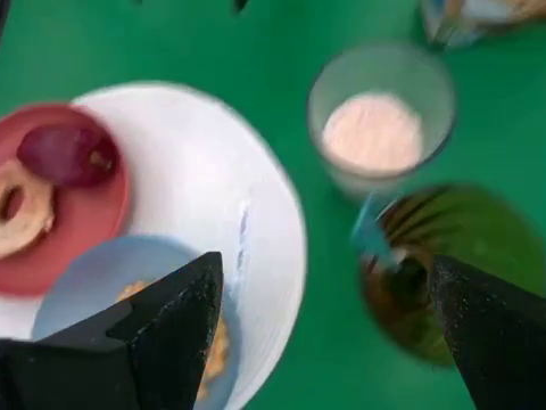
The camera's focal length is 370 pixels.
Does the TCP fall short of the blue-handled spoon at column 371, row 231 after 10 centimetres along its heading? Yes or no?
No
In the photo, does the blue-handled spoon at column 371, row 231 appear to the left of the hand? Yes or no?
No
